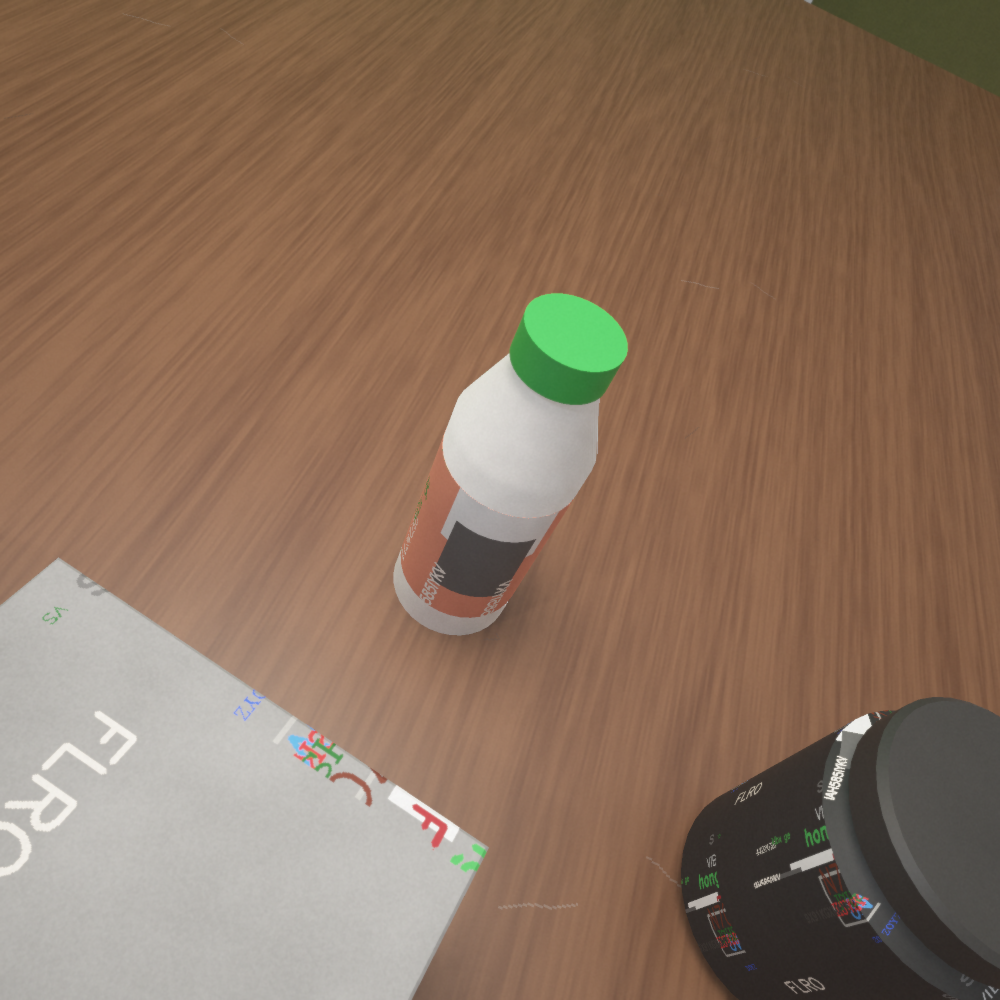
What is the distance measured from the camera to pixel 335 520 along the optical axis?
12.52 inches

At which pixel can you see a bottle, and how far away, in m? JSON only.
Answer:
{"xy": [509, 466], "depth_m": 0.227}

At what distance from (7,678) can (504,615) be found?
7.18 inches

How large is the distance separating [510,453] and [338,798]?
4.01 inches

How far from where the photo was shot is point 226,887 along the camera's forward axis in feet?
0.520

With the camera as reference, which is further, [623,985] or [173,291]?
[173,291]

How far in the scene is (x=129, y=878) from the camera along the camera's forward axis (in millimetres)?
154

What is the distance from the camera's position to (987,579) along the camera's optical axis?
1.372ft

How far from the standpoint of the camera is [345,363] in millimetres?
370

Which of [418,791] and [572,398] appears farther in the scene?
[418,791]

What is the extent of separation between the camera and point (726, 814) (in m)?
0.258

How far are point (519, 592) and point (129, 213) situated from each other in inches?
10.54

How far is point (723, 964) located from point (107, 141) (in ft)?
1.522

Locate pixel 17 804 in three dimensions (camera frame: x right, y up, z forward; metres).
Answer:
(-0.096, -0.060, 0.156)

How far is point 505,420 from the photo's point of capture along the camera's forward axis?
0.222 m

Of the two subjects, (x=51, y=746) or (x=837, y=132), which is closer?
(x=51, y=746)

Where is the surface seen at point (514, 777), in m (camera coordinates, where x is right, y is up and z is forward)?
(0.005, -0.098, 0.278)

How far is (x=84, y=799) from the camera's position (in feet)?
0.525
